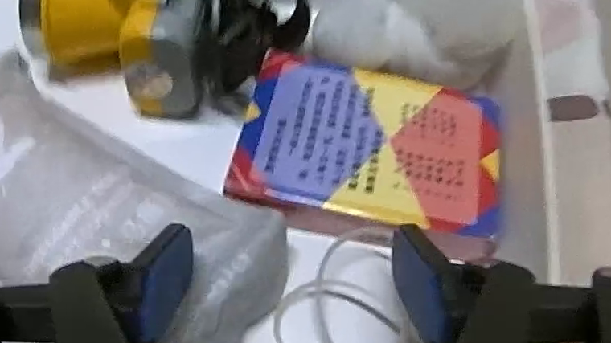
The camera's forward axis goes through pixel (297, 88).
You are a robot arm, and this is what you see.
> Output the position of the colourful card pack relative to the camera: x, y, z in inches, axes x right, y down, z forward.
(0.6, 0.7, 7.7)
